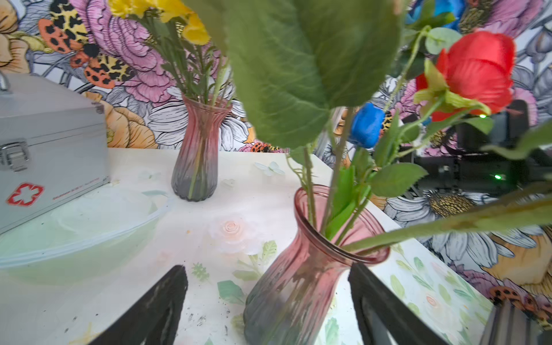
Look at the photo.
Measured against the claw, the green leaf @ (x=397, y=176) lies right.
The approach depth from the fingertips to the green leaf @ (x=397, y=176) is about 0.09 m.
